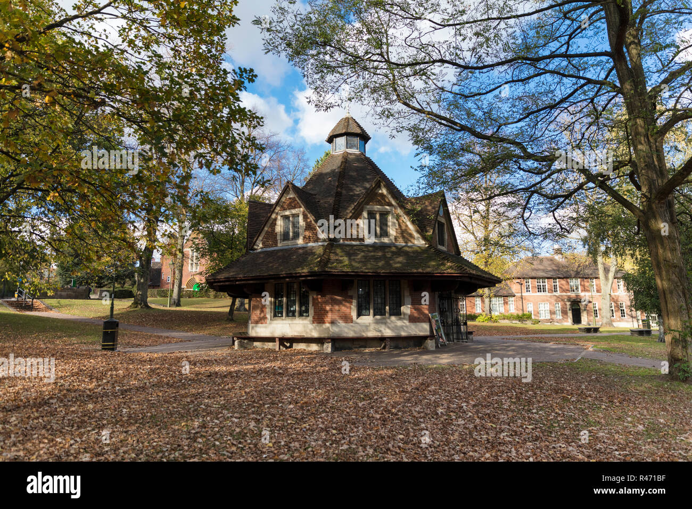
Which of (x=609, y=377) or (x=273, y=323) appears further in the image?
(x=273, y=323)

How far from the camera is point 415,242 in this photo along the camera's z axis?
17531mm

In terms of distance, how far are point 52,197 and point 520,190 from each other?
43.1 ft

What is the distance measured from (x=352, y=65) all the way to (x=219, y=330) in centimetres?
2056

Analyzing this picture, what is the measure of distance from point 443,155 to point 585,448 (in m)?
8.77

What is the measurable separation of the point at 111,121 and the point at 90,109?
75cm

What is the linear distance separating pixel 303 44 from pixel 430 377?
10.3 meters

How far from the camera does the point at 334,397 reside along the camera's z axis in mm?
7949

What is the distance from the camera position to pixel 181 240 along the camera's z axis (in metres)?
34.5

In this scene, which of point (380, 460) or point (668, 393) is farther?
point (668, 393)

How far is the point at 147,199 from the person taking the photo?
8.23 metres

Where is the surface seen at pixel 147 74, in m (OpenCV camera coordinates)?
(-4.55, -4.14, 8.51)

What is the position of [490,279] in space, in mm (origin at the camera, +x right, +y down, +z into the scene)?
(6831, 1170, 17516)

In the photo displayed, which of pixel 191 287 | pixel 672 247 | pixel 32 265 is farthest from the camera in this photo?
pixel 191 287

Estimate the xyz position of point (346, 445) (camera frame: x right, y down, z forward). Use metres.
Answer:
(0.01, 2.79, 5.40)

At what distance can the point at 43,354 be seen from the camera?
1279cm

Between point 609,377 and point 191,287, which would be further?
point 191,287

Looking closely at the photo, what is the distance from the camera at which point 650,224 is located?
10.5 meters

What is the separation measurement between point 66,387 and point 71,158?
5.51 m

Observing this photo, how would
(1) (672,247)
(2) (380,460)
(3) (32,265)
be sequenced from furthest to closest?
(3) (32,265)
(1) (672,247)
(2) (380,460)

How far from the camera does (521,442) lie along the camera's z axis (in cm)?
576

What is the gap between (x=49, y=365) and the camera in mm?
10398

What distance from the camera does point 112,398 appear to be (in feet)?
24.2
